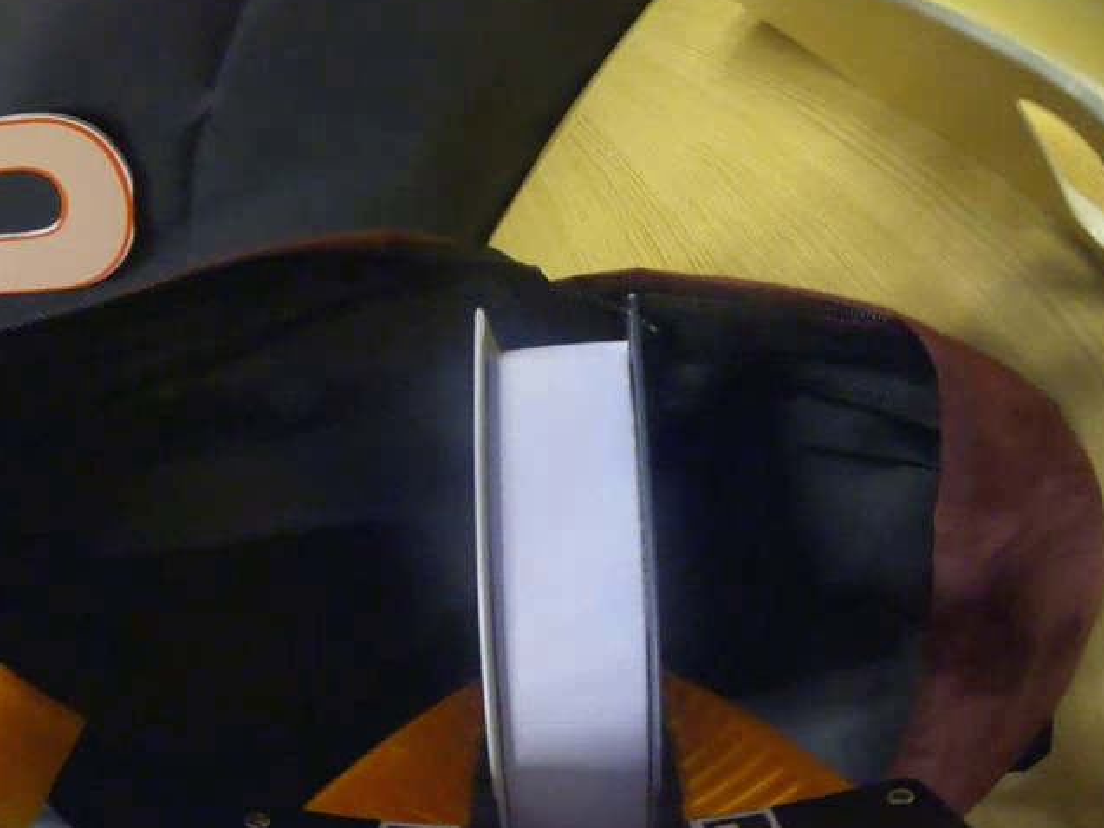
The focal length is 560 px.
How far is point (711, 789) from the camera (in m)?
0.079
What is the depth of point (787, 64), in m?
0.237
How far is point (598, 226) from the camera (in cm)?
39.9
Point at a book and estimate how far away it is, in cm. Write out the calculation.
Pixel: (564, 589)
Endpoints: (481, 635), (658, 628)
Span in pixels = sqrt((658 - 481)^2 + (635 - 628)^2) = 177 px
True span ≈ 3.7 cm
Distance from the camera = focal length * true span / span in pixels = 560 * 3.7 / 177 = 11.7 cm
